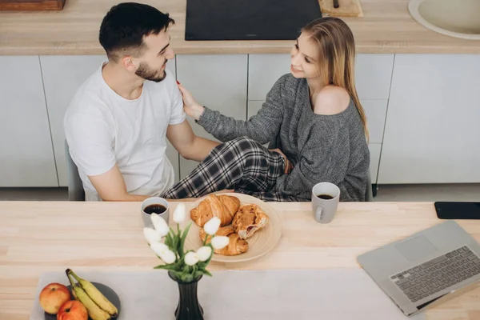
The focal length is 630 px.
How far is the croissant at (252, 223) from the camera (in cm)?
165.7
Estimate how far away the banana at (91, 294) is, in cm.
142.6
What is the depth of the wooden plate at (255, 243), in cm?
163.8
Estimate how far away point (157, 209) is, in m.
1.63
